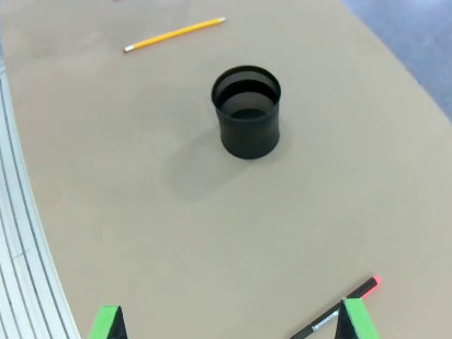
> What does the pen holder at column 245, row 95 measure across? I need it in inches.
2.8 inches
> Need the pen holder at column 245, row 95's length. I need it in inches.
4.7 inches
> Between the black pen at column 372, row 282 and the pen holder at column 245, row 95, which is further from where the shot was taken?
the pen holder
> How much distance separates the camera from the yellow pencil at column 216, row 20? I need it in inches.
25.0 inches
